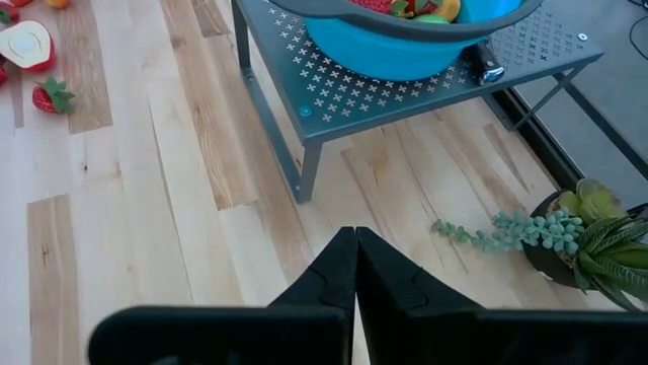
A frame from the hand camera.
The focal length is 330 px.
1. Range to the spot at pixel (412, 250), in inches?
About 14.0 in
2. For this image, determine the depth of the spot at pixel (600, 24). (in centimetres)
About 205.9 cm
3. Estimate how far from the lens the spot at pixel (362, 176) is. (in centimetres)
About 39.0 cm
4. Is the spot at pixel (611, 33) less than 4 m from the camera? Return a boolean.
True
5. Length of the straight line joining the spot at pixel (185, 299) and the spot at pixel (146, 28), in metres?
About 0.379 m
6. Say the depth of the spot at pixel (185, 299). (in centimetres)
About 30.8 cm
